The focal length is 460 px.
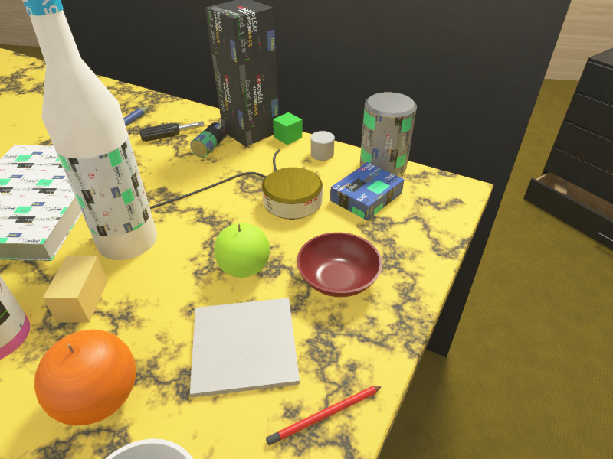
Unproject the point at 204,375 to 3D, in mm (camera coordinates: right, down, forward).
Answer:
(-99, 142, 449)

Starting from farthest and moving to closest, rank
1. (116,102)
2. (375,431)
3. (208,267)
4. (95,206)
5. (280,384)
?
(208,267)
(95,206)
(116,102)
(280,384)
(375,431)

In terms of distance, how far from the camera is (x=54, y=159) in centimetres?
69.9

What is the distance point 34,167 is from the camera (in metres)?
0.683

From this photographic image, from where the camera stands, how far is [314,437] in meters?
0.410

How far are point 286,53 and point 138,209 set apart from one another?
74.5 centimetres

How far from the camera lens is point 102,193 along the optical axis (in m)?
0.510

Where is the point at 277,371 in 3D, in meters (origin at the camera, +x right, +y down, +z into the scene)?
(-0.028, 0.139, 0.452)

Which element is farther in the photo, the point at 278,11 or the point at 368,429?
the point at 278,11

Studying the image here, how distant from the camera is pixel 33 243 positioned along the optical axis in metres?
0.558

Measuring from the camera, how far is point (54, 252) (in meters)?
0.586

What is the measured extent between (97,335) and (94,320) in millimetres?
110

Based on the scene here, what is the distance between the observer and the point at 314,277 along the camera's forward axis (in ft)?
1.792

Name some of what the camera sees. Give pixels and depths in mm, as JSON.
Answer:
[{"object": "book", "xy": [34, 203], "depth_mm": 617}, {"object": "screwdriver", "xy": [166, 130], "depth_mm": 790}, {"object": "block", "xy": [287, 128], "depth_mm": 764}, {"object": "bowl", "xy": [339, 264], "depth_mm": 565}]

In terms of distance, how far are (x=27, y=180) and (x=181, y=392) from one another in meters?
0.418

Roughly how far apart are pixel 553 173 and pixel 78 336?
218.1cm

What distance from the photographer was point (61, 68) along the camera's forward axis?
43.8 cm
